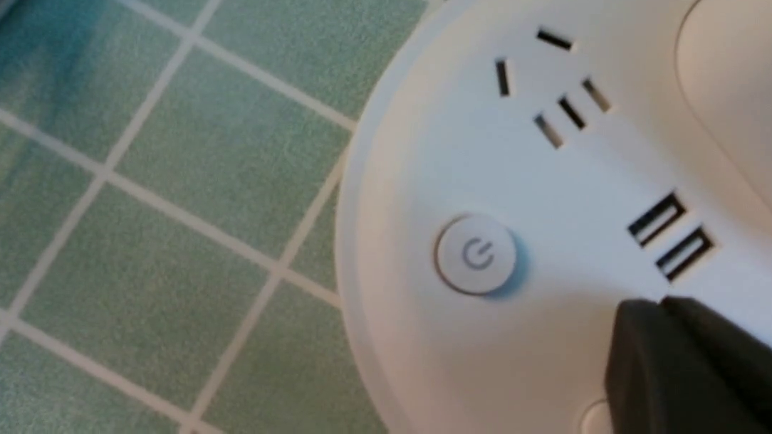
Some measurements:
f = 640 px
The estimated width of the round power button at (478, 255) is 15 millimeters.
